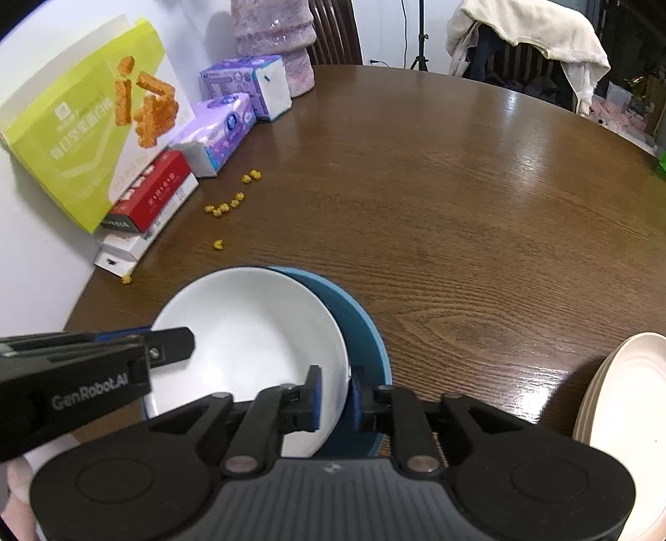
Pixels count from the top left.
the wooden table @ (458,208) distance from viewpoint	30.8 centimetres
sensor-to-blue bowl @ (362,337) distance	16.4 centimetres
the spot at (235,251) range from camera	30.9 centimetres
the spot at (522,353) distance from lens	22.6 centimetres
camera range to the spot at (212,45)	39.1 centimetres
